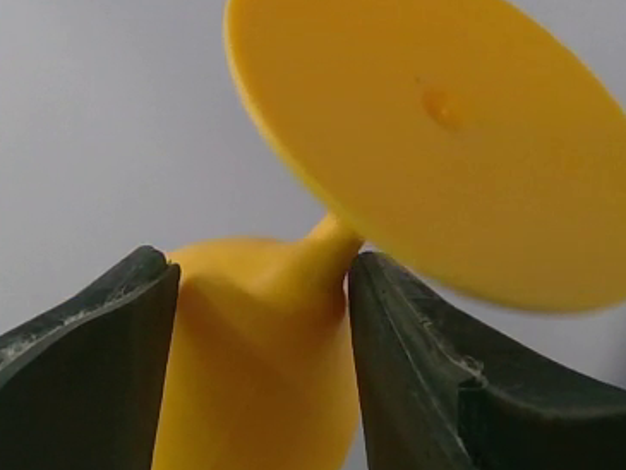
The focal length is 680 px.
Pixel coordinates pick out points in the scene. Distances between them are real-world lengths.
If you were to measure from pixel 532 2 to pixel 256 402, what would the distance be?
1.629 feet

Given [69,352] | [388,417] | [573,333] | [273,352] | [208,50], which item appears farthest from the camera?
[573,333]

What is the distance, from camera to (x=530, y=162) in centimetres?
9.8

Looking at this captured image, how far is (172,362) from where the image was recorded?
0.450 feet

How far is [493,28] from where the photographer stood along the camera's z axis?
4.53 inches

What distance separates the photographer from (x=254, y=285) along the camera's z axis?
0.132 meters

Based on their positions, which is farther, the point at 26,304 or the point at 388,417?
the point at 26,304

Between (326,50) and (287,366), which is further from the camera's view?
(287,366)

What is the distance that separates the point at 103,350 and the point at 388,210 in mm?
43

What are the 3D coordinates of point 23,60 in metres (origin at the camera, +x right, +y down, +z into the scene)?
(-0.220, -0.132, 0.488)

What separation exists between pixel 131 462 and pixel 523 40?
96 millimetres

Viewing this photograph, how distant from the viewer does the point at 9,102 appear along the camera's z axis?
495 mm

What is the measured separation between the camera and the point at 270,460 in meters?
0.143

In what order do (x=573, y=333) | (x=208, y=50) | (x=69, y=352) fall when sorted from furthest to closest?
(x=573, y=333) → (x=208, y=50) → (x=69, y=352)

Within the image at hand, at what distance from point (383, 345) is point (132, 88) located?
439mm

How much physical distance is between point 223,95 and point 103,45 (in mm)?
99

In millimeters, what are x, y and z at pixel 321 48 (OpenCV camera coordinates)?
(1, -27, 95)

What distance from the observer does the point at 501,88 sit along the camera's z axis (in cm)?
10.6

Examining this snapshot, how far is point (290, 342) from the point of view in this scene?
0.134 meters

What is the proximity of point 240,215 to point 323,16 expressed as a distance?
0.453 m

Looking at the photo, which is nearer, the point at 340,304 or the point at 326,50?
the point at 326,50

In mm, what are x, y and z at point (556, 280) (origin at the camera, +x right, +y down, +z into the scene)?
(30, 5, 86)

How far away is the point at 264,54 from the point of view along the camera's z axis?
90 mm
